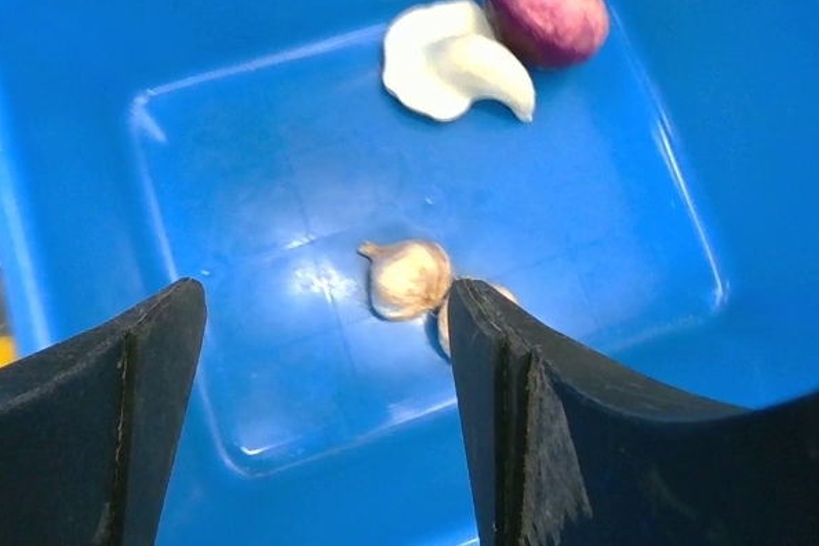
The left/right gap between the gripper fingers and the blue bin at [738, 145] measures 23 cm right.
